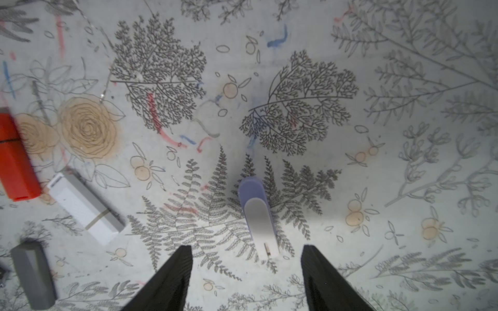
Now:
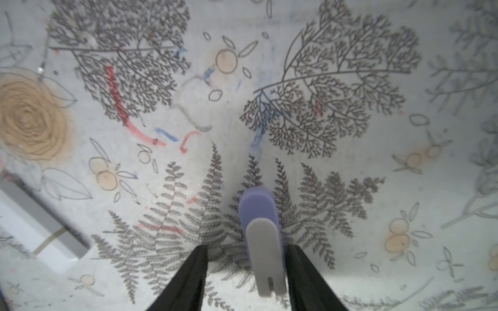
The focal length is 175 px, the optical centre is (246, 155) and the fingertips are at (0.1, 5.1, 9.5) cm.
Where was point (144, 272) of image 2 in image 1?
[165, 245]
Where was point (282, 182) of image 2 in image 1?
[269, 173]
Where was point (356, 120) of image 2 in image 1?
[319, 129]
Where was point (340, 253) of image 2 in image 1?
[313, 226]
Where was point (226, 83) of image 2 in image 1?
[230, 105]
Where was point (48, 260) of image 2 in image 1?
[95, 233]
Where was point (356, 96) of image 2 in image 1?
[317, 113]
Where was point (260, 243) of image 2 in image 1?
[255, 217]
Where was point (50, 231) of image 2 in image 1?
[99, 211]
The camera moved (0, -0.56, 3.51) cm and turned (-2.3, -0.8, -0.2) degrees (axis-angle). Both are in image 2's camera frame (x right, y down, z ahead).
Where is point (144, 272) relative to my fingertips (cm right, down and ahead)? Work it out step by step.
Match in image 1: (165, 245)
Lens distortion: small
Corrected for the turn = (165, 245) rotated by (2.3, 0.8, 0.2) degrees = (169, 235)
Parallax in y = 235 − 272 = -37 px
Pixels from centre = 235 − 155 = 80 px
Depth = (focal length × move down − pixels from centre × move ahead) ÷ parallax = (175 × (-0.56) − 80 × 3.51) ÷ (-37) = (-98 − 280.8) ÷ (-37) = -378.8 ÷ (-37) = 10.2 cm
Right of the camera ≈ -6.0 cm
Down from the camera ≈ 6.4 cm
From the fingertips = (right, down, depth) − fingertips = (-6.0, 6.4, 10.2) − (0.1, 5.1, 9.5) = (-6.1, 1.3, 0.7) cm
Between the fingers? no
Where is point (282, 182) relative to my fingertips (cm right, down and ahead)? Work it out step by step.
Match in image 1: (269, 173)
Lens distortion: small
Corrected for the turn = (269, 173) rotated by (2.3, 0.8, 0.2) degrees = (271, 166)
Parallax in y = 166 − 182 = -16 px
Pixels from centre = 166 − 155 = 11 px
Depth = (focal length × move down − pixels from centre × move ahead) ÷ parallax = (175 × (-0.56) − 11 × 3.51) ÷ (-16) = (-98 − 38.61) ÷ (-16) = -136.61 ÷ (-16) = 8.5 cm
Right of the camera = (x − centre x) × depth ÷ focal length = (282 − 246) × 8.5 ÷ 175 = 1.7 cm
Down from the camera = (y − centre y) × depth ÷ focal length = (182 − 155) × 8.5 ÷ 175 = 1.3 cm
From the fingertips = (right, down, depth) − fingertips = (1.7, 1.3, 8.5) − (0.1, 5.1, 9.5) = (1.6, -3.8, -1.0) cm
Between the fingers? no
